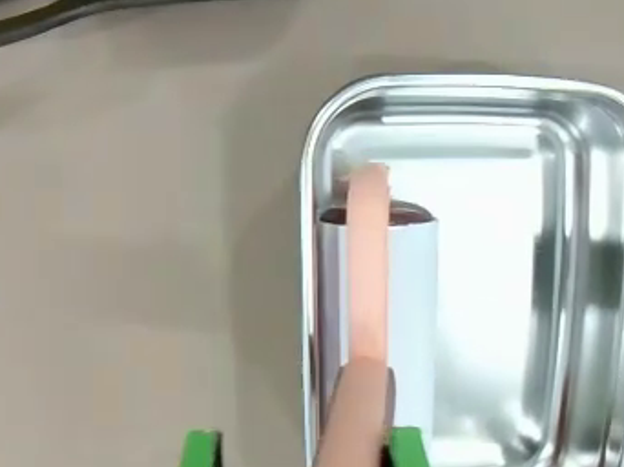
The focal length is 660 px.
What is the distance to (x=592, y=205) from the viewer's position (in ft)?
0.809

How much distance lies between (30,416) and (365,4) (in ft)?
0.735

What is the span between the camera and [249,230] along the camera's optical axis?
26.2cm

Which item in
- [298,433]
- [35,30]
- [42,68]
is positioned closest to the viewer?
[35,30]

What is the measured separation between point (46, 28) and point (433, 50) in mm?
147

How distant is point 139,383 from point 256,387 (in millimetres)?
50

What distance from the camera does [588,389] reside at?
0.253 metres

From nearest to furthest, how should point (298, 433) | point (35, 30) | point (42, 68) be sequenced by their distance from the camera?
1. point (35, 30)
2. point (42, 68)
3. point (298, 433)

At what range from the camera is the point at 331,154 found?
249mm

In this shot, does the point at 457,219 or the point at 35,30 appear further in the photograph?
the point at 457,219

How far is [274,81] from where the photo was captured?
25.4 cm

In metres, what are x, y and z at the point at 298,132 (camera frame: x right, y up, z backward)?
(-0.005, 0.040, -0.257)

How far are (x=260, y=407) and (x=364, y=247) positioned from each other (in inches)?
4.42

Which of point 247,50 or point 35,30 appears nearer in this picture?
point 35,30

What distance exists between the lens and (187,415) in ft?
0.889

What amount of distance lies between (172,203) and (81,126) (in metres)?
0.048

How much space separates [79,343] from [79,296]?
0.068 ft

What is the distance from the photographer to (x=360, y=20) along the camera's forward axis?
25.3 cm

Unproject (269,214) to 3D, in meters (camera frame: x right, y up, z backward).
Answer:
(-0.017, 0.008, -0.261)

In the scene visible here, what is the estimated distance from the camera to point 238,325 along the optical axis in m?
0.267

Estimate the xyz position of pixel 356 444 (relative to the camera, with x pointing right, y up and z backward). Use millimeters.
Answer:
(10, -47, -142)

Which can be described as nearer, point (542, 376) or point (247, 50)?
point (247, 50)

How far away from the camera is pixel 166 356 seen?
26.7 cm
